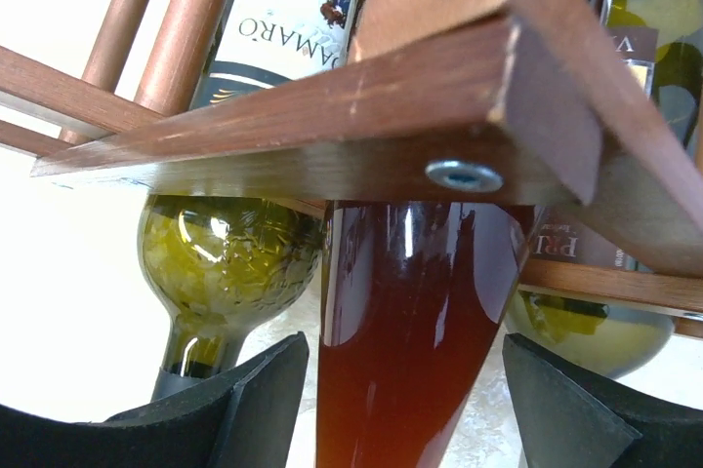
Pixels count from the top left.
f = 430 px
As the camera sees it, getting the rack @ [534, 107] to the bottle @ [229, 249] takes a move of 3.1 in to the left, 0.6 in down and 5.0 in forward.
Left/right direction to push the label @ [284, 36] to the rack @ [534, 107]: right.
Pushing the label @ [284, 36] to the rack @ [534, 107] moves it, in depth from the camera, closer
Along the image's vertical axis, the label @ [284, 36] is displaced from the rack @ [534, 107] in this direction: up.
